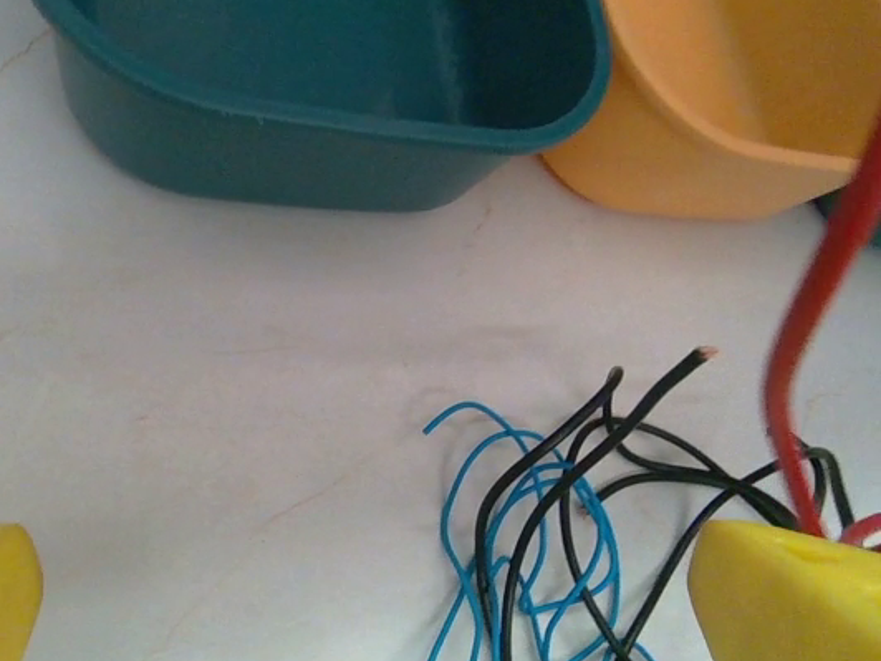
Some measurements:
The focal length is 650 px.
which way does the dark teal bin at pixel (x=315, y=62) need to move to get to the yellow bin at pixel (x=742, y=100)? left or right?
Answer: right
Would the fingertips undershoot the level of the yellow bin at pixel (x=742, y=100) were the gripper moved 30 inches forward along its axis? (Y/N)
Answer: N
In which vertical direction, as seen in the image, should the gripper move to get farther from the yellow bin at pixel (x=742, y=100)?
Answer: down
